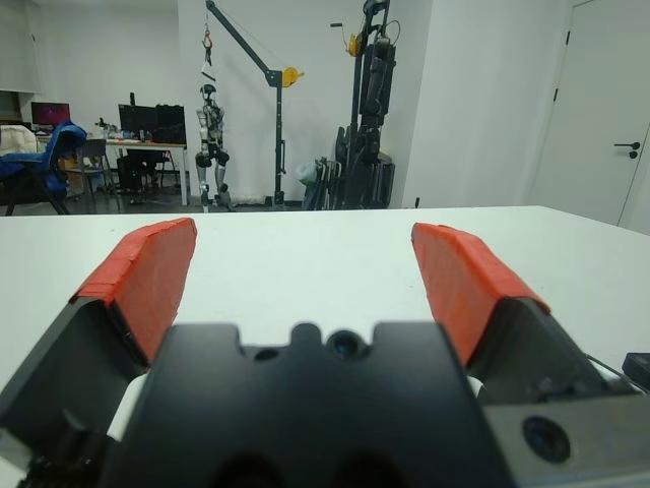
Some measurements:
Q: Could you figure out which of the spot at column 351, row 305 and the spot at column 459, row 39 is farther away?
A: The spot at column 459, row 39
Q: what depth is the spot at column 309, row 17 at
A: 2.08 m
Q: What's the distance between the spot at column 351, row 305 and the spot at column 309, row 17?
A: 2.44 m
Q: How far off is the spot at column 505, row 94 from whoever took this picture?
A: 1.86 m
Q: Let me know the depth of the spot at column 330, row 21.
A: 2.10 m
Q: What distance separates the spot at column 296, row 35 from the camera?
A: 2.09 m
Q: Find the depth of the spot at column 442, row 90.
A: 1.83 m
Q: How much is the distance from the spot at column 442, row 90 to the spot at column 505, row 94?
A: 0.41 m
